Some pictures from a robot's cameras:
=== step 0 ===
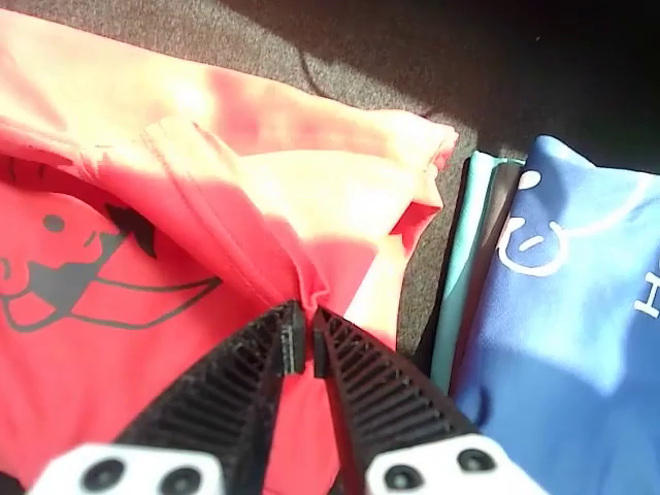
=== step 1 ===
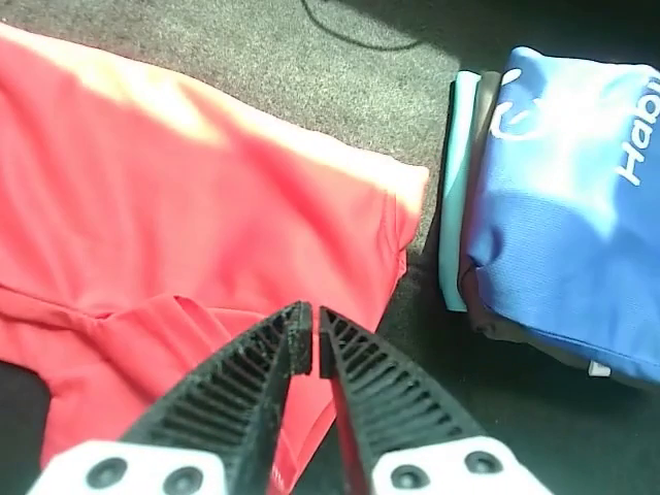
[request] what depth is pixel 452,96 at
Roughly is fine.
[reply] The depth is 28 cm.
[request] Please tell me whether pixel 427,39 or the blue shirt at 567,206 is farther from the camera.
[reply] Pixel 427,39 is the more distant one.
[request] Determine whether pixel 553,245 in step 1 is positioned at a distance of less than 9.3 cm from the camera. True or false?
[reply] False.
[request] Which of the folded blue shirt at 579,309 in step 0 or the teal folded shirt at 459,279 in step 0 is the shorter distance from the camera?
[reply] It looks like the folded blue shirt is nearer.
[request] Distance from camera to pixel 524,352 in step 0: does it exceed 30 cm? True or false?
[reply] False.
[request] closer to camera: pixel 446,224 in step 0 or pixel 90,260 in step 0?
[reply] It's pixel 90,260 in step 0.
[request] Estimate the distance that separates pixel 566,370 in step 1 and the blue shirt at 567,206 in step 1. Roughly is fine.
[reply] About 11 cm apart.
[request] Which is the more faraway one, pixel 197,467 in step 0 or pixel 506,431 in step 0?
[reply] That would be pixel 506,431 in step 0.
